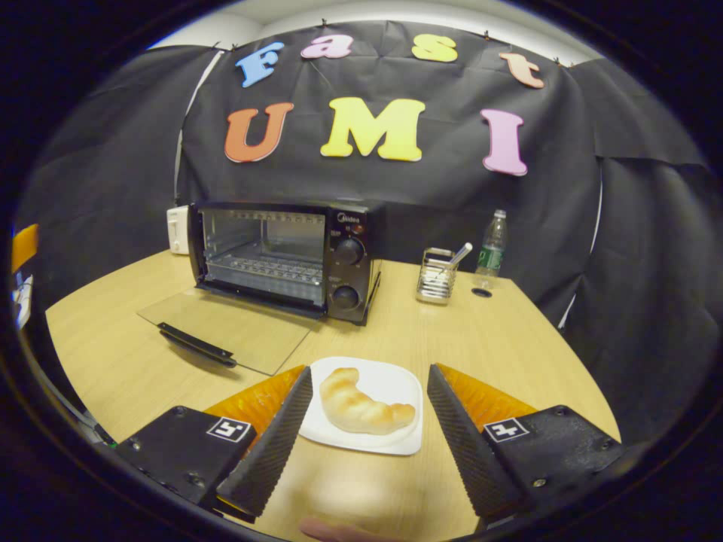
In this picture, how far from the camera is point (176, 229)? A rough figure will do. 57 centimetres
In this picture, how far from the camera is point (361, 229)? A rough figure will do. 31 centimetres
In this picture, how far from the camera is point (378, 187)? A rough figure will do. 78 centimetres
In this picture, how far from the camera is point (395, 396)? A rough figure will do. 23 centimetres
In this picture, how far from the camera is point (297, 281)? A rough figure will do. 39 centimetres
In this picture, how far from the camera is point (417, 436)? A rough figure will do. 17 centimetres
